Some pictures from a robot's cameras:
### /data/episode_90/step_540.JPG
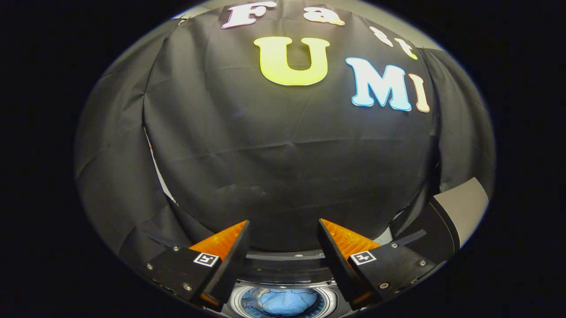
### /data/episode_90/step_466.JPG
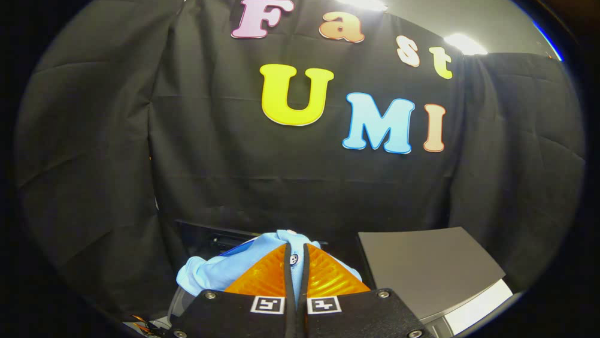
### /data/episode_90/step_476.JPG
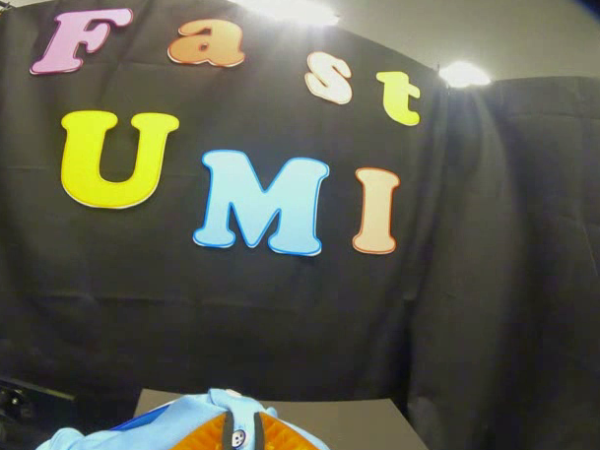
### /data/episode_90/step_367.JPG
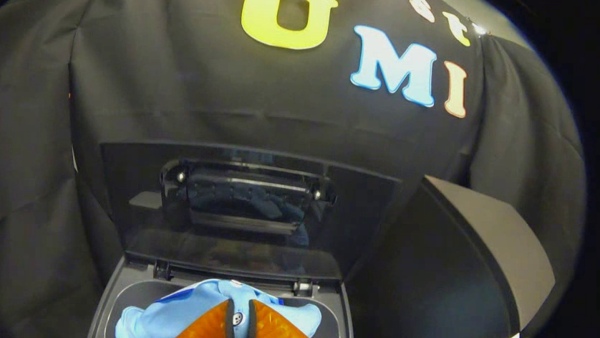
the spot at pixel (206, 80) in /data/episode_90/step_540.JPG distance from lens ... 15.5 in
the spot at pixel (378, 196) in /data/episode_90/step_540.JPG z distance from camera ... 28.7 in
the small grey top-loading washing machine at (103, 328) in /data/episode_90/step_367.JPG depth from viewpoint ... 5.7 in
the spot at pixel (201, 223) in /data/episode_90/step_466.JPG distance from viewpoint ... 33.1 in
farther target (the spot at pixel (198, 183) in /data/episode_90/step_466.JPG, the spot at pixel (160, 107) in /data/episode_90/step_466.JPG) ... the spot at pixel (198, 183) in /data/episode_90/step_466.JPG
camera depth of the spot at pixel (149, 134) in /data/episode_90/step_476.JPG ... 30.7 in
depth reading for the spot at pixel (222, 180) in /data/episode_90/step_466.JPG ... 32.9 in
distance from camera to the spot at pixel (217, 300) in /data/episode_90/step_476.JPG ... 33.5 in
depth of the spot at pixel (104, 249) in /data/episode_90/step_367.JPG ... 21.6 in
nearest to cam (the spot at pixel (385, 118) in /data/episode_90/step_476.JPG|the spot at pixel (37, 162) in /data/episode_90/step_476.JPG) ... the spot at pixel (37, 162) in /data/episode_90/step_476.JPG
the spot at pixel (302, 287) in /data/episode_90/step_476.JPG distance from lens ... 36.7 in
